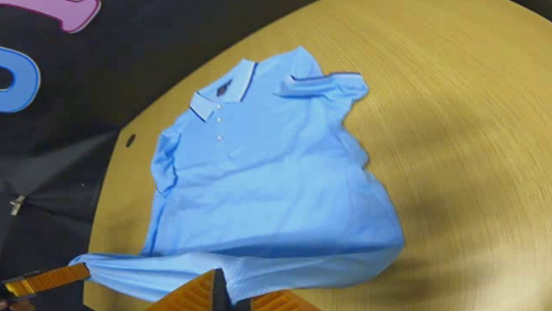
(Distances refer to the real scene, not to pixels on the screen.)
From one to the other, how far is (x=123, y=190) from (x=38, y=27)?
52.4cm

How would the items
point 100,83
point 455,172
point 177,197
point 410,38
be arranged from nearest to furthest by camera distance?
point 455,172 → point 410,38 → point 177,197 → point 100,83

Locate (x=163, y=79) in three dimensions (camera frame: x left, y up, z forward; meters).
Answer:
(0.304, 0.242, 0.682)

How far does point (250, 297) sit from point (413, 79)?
314 mm

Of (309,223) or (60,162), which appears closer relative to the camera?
(309,223)

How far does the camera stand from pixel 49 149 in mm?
665

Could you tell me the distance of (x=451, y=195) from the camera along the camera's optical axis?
21.0 centimetres

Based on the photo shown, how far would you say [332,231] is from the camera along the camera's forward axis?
25.1 centimetres

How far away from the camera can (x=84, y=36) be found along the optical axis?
0.44 meters

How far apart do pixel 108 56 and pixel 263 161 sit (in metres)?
0.50

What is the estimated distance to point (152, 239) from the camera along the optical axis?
16.38 inches

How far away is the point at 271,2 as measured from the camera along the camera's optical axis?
0.54 metres

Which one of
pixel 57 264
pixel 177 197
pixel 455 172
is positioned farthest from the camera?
pixel 57 264

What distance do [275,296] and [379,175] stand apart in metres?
0.20

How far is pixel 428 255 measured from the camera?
0.641 feet

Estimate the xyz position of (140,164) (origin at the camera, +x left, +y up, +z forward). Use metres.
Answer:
(0.347, -0.025, 0.639)

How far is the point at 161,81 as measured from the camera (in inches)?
26.99

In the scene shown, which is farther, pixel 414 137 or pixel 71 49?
pixel 71 49

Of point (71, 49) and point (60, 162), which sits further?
point (60, 162)

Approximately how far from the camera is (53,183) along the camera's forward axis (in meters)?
0.72

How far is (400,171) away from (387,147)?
3.5cm

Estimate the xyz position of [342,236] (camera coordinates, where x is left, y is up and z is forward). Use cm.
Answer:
(-6.5, -8.4, 24.2)

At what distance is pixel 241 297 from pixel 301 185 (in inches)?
7.86
